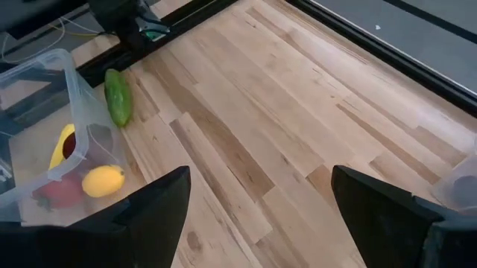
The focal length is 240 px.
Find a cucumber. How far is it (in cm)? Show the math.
Pixel: (118, 97)
Opposite edges: (106, 100), (131, 94)
Size in pixels = √((131 - 106)² + (100 - 94)²) = 26 px
Actual size ≈ 5.1 cm
Depth = focal length · actual size / size in pixels = 240 · 5.1 / 26 = 47.1 cm
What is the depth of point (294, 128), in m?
0.431
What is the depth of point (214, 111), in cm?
47.9
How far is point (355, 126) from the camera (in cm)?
41.4
